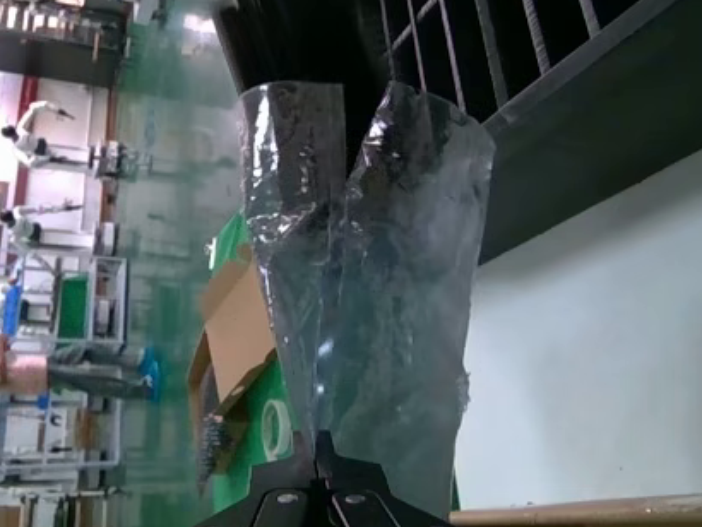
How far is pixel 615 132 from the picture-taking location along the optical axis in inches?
16.72

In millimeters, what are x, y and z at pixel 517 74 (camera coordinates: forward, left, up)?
(454, -112, 127)

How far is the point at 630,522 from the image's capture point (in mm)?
482

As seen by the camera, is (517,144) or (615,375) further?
(615,375)

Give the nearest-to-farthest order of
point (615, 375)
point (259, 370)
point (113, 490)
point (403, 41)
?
point (615, 375) → point (403, 41) → point (259, 370) → point (113, 490)

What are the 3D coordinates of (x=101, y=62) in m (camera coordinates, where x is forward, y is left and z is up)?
(7.518, 2.932, 2.365)

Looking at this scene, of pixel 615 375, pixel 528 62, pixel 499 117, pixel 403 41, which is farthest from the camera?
pixel 403 41

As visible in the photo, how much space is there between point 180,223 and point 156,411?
4.793 feet

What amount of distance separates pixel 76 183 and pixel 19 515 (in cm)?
353.9

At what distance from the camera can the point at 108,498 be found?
20.719 ft

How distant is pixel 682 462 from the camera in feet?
1.501

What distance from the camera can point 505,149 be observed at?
1.400 feet

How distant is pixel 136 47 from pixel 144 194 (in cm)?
224.8

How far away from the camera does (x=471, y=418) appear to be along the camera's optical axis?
25.21 inches

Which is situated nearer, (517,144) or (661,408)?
(517,144)

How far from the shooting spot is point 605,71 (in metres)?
0.355

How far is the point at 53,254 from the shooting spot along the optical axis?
6.843 metres

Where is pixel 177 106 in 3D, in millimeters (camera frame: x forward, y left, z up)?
(5328, 1423, 1282)

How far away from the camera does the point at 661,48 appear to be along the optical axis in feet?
1.118

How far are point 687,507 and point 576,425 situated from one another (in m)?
0.263

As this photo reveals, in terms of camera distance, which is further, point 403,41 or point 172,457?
point 172,457

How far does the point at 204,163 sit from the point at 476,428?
4.036m

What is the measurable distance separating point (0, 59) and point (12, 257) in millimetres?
2323
